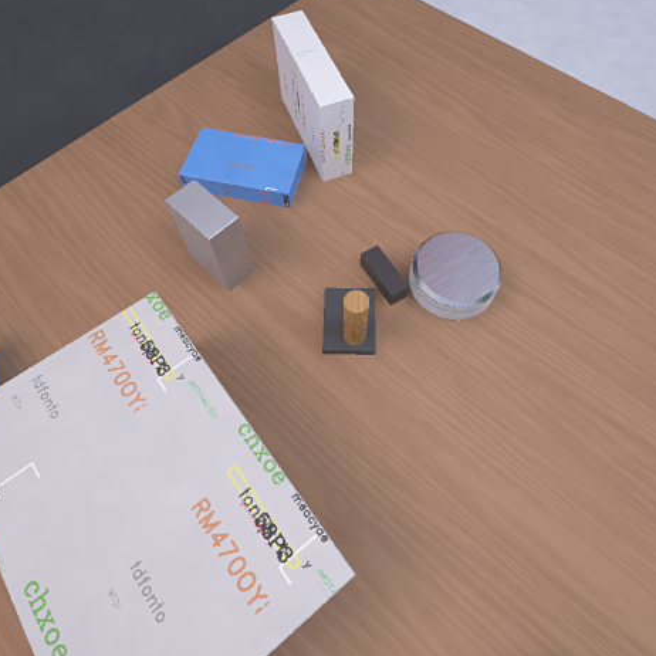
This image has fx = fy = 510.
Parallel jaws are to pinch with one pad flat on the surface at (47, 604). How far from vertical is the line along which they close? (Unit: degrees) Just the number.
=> 0
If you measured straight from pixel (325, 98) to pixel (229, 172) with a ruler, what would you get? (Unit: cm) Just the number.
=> 13.6
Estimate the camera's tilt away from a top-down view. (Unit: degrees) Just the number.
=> 25
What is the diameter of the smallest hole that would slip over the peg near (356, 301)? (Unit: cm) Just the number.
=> 2.1
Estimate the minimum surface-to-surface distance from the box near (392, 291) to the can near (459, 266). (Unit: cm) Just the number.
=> 0.5
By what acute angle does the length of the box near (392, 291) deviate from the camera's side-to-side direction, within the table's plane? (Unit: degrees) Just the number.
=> 59
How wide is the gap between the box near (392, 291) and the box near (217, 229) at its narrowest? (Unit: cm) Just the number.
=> 10.8
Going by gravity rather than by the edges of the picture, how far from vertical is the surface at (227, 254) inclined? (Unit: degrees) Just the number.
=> 0
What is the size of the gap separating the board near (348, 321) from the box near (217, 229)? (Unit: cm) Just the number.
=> 7.6
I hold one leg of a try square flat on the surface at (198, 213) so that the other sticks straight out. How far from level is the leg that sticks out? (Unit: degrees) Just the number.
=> 90
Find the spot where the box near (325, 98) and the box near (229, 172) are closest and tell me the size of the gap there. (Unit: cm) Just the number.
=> 0.6
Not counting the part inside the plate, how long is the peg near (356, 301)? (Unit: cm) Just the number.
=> 6.7
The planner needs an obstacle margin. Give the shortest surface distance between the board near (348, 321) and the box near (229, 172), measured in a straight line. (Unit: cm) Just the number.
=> 11.3
